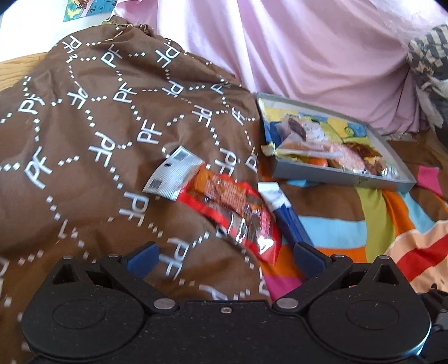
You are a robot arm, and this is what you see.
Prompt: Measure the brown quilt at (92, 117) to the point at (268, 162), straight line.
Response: Around 24.6 centimeters.

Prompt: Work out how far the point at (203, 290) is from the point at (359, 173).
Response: Around 29.8 centimeters.

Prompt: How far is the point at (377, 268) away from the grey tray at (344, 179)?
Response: Around 27.2 centimeters.

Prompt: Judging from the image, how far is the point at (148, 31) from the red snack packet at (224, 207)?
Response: Around 34.2 centimeters.

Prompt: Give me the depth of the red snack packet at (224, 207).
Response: Around 21.0 centimeters.

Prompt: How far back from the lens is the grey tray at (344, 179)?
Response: Around 30.6 centimeters.

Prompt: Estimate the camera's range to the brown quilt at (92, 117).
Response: Around 17.7 centimeters.

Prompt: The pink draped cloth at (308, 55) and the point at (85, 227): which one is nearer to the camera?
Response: The point at (85, 227).

